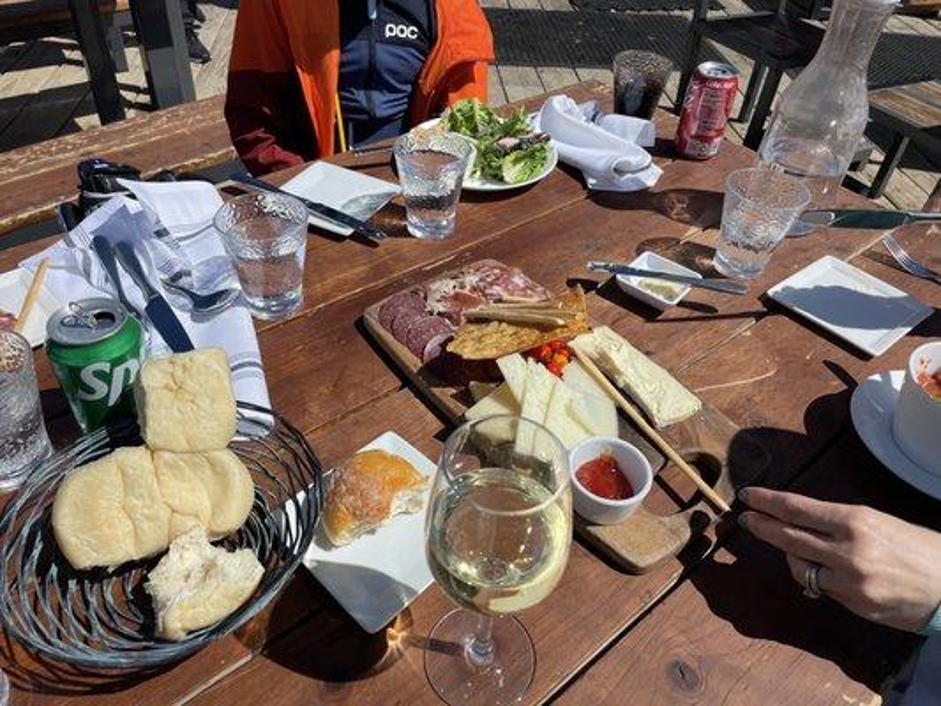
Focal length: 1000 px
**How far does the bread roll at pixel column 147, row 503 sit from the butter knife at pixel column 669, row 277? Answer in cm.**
About 50.1 centimetres.

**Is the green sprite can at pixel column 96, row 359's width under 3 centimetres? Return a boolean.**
False

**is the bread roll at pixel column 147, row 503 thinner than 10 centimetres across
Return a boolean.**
True

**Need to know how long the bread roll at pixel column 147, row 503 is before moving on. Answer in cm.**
About 12.7 centimetres.

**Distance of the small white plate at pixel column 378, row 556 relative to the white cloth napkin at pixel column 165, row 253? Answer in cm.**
About 37.1 centimetres.

